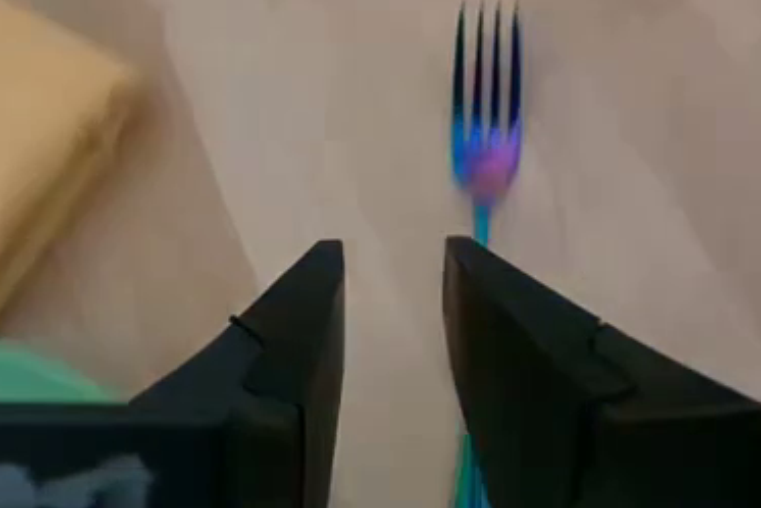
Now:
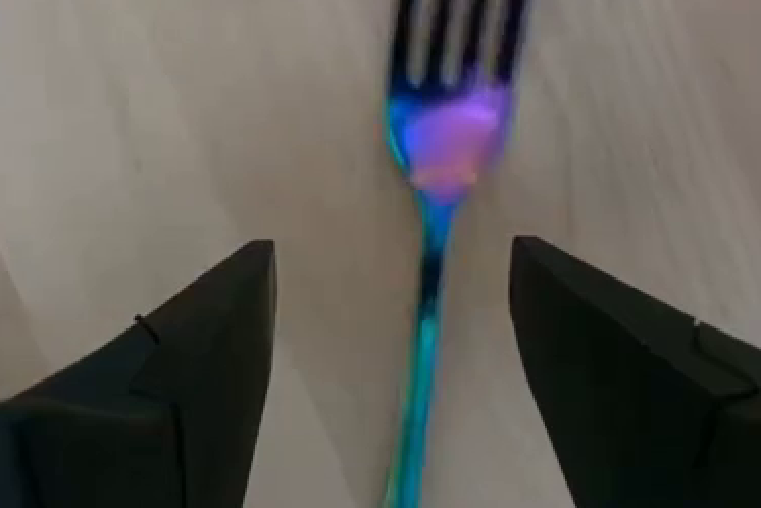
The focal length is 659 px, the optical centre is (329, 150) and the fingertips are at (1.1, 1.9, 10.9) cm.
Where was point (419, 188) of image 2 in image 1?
[470, 194]
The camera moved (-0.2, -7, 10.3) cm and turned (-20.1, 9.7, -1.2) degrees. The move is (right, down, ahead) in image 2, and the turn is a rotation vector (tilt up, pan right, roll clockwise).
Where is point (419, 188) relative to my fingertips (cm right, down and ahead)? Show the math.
In image 1: (470, 194)
Lens distortion: small
Without the rotation = (470, 194) rotated by (20.1, -9.7, 1.2) degrees = (360, -40)
Shift in y = -40 - 188 = -228 px
Pixels from centre = -40 - 150 = -190 px
Depth = (focal length * move down - pixels from centre * move ahead) / shift = (659 * (-7) - (-190) * 10.3) / (-228) = (-4613 - (-1957)) / (-228) = -2656 / (-228) = 11.6 cm
Right of the camera = (x - centre x) * depth / focal length = (419 - 329) * 11.6 / 659 = 1.6 cm
Down from the camera = (y - centre y) * depth / focal length = (188 - 150) * 11.6 / 659 = 0.7 cm
Offset = (right, down, depth) - fingertips = (1.6, 0.7, 11.6) - (1.1, 1.9, 10.9) = (0.5, -1.2, 0.7) cm
Between the fingers? maybe
